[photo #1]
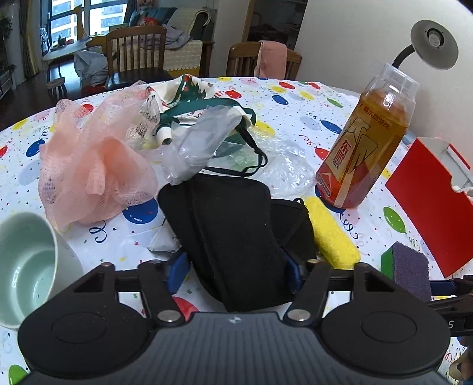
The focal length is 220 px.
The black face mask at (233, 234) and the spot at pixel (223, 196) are 2.7 centimetres apart.
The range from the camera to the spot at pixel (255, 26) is 286.4 centimetres.
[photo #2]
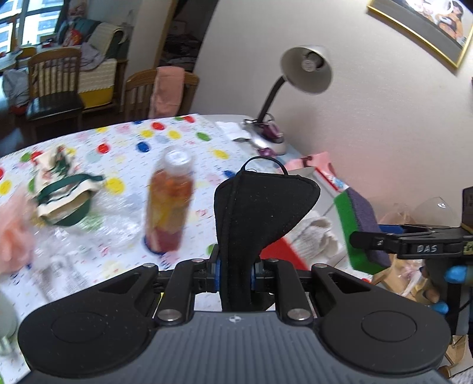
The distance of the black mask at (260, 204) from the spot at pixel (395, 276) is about 58.6 centimetres.
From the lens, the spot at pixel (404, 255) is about 14.8 centimetres away.
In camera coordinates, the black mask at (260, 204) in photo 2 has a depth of 12.3 centimetres.
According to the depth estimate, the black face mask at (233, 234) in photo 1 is 13.0 centimetres from the camera.
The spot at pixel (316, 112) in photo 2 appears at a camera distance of 74.9 centimetres.
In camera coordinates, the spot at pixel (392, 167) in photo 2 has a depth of 62.4 centimetres.
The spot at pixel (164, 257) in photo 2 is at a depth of 34.1 centimetres.
